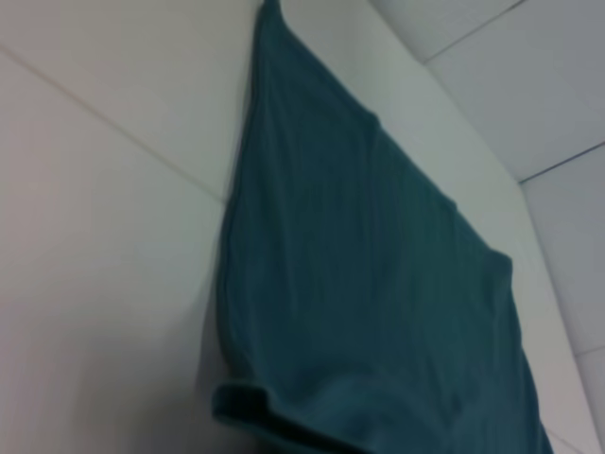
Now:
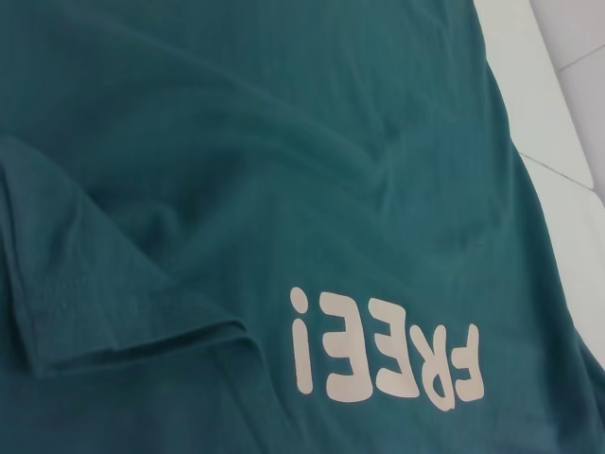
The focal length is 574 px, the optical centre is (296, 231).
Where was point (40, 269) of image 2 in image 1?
out of view
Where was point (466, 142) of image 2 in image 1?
[507, 417]
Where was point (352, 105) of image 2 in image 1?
[431, 381]
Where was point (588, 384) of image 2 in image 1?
out of view
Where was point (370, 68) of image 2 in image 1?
[443, 351]
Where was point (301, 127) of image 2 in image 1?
[405, 400]
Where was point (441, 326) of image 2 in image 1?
out of view
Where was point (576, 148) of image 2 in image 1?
[589, 428]
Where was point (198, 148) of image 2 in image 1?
[348, 411]
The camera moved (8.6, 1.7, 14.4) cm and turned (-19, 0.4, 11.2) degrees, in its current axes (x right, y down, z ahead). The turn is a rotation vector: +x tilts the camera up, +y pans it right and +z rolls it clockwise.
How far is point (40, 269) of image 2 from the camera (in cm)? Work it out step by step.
Same point in image 1: out of view, so can't triangulate
Depth: about 17.6 cm
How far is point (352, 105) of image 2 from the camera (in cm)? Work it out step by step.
Same point in image 1: (431, 381)
Lens distortion: small
Without the rotation = (431, 381) rotated by (19, -0.4, -11.2) degrees = (431, 161)
Shift in x = 431 - 352 = 79 px
Pixels from centre = 431 - 296 = 135 px
Depth = (focal length * move right - pixels from centre * move ahead) / shift = (574 * 8.6 - 135 * 14.4) / 79 = (4936.4 - 1944) / 79 = 2992.4 / 79 = 37.9 cm
